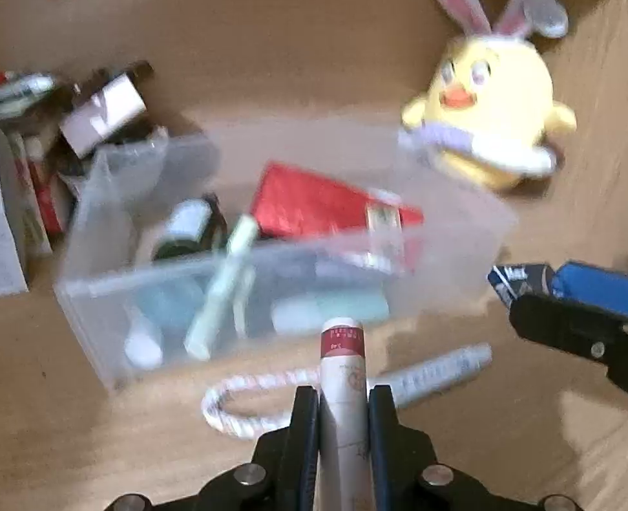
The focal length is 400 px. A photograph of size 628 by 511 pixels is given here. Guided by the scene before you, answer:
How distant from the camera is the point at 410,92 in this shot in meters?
0.46

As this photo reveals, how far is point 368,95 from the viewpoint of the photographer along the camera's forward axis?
445mm

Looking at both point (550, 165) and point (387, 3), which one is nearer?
point (550, 165)

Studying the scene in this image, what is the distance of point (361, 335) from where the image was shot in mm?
133

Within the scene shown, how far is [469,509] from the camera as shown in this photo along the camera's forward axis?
0.06 metres

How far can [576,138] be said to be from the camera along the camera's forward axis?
366 millimetres

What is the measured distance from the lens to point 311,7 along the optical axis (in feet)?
1.18

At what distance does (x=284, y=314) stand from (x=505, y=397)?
138 millimetres

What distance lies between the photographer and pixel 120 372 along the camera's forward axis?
0.19m

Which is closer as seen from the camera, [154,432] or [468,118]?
[154,432]

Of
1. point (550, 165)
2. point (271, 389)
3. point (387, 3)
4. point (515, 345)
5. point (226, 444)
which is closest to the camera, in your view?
point (226, 444)

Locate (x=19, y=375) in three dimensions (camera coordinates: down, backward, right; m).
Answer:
(0.068, -0.193, -0.189)

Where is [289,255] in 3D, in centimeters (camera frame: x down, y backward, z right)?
(0.0, -18.4, -1.1)

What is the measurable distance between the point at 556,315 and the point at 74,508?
0.23 metres

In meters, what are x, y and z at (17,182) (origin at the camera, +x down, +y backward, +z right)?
(-0.064, -0.247, -0.234)

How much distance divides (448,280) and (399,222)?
0.06 metres

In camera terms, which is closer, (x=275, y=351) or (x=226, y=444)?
(x=226, y=444)

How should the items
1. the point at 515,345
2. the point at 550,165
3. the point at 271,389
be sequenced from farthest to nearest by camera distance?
the point at 550,165, the point at 515,345, the point at 271,389

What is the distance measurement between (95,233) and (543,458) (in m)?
0.28

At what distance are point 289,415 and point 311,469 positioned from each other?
0.361ft

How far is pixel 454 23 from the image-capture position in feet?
1.35

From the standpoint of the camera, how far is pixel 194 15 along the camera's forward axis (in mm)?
325

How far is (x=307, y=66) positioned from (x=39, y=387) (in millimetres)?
382
